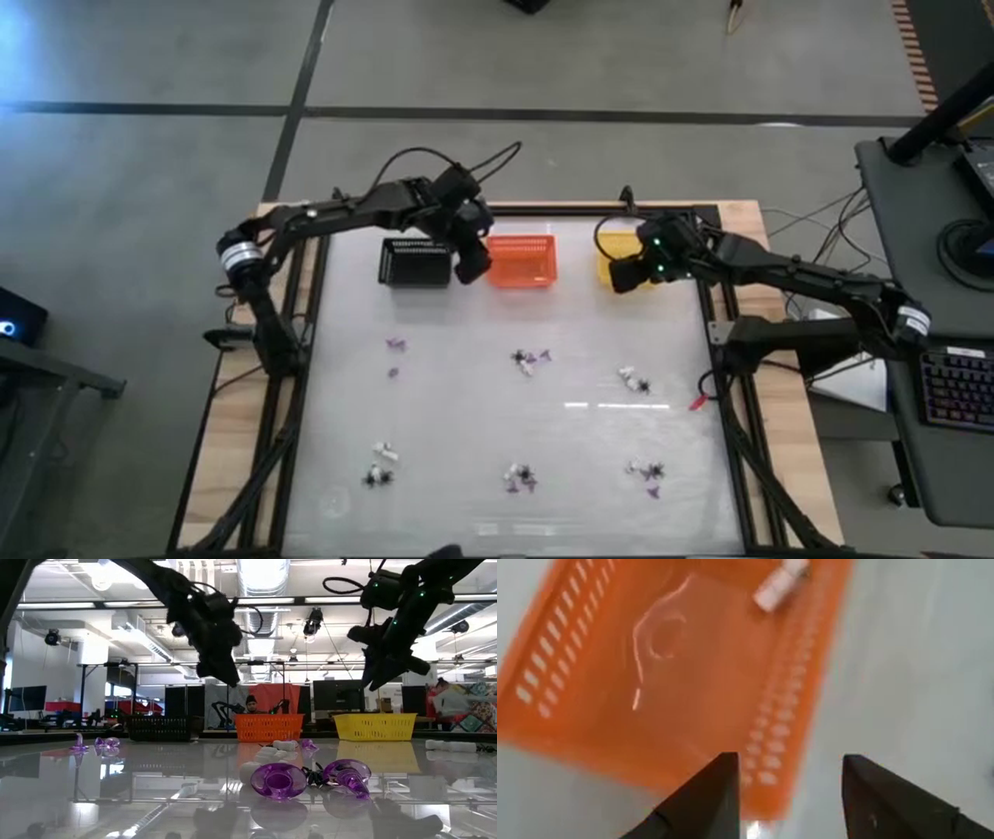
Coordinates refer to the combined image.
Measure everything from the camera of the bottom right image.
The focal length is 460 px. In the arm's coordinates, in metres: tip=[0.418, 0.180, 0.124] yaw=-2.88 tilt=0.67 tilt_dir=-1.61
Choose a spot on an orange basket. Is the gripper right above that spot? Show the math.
Orange basket: pixel (677, 619)
Spot straight below the gripper: (716, 802)
Offset right in the image: about -0.023 m
Offset up in the image: about 0.090 m
Image right, in the arm's axes = (cos(yaw), sin(yaw)) = (cos(-2.88), sin(-2.88)) = (-0.966, -0.259)
Image up, in the arm's axes = (-sin(yaw), cos(yaw)) = (0.259, -0.966)
Move = offset right * image right + offset up * image up = -0.023 * (-0.966, -0.259) + 0.090 * (0.259, -0.966) = (0.046, -0.081) m
New position = tip + move = (0.418, 0.180) + (0.046, -0.081) = (0.464, 0.099) m
Distance to move = sqrt(0.046^2 + (-0.081)^2) = 0.093 m
Lined up (within 0.02 m)? 0.093 >= 0.02, so no
